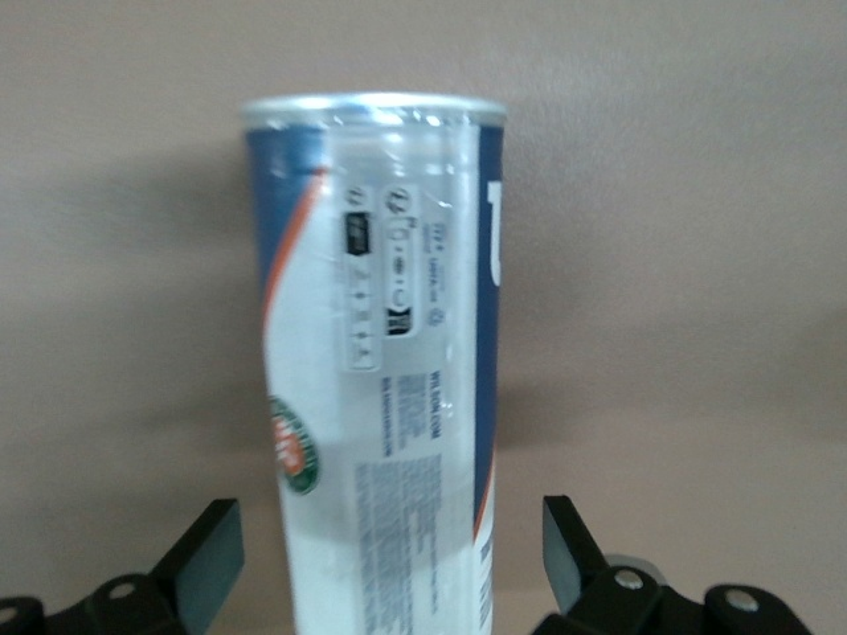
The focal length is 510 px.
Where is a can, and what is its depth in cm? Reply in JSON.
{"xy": [377, 184], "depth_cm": 12.0}
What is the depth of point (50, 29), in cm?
17.8
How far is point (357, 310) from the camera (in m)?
0.127
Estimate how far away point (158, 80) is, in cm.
18.3
